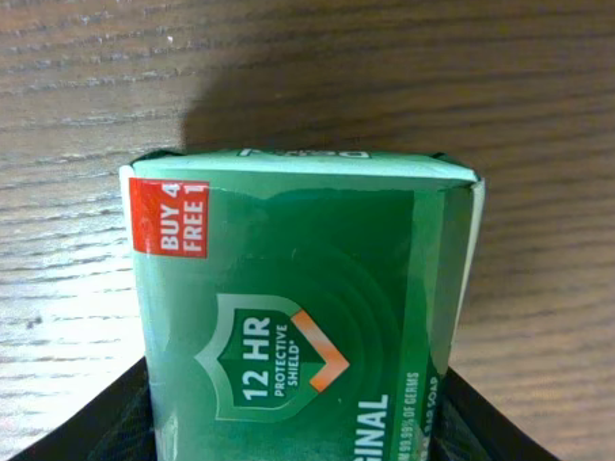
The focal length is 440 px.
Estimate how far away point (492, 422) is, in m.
0.068
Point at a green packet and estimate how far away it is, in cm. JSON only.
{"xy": [303, 247], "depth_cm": 6.2}
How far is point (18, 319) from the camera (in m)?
0.103
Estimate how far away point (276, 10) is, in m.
0.083
